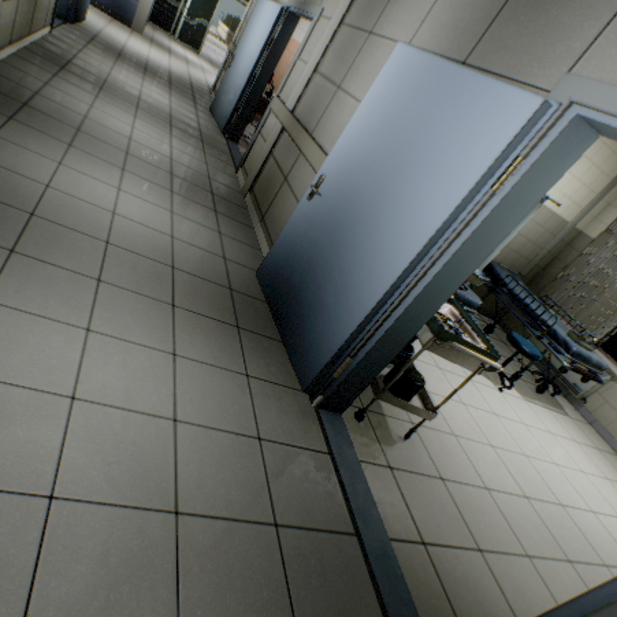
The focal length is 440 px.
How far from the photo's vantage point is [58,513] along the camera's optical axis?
4.86ft

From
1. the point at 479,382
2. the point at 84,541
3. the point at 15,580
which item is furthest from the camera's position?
the point at 479,382

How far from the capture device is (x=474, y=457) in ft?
12.0

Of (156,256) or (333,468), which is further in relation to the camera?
(156,256)

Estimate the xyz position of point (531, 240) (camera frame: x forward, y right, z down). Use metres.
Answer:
(7.29, 3.41, -1.03)

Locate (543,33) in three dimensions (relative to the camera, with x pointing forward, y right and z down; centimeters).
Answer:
(243, 116, -137)

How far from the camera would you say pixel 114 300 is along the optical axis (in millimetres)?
2598

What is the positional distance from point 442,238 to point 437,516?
5.62 ft

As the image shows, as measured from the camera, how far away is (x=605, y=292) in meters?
6.70

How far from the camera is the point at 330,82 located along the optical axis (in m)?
4.53

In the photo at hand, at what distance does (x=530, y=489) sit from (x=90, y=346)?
3636mm

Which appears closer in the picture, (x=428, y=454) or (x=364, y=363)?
(x=364, y=363)

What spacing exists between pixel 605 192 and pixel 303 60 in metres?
4.84

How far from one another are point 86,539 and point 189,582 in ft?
1.37

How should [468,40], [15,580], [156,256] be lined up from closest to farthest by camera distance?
[15,580] < [468,40] < [156,256]

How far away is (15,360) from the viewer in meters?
1.87

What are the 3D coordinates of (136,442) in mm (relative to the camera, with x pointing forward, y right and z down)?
(1909, -798, 620)

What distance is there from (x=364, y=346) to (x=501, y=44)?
185 centimetres

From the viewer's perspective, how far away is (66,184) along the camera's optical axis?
11.0ft

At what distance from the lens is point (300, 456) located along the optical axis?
2.48 m

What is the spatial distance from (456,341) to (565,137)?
118 cm

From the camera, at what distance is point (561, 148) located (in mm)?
2187
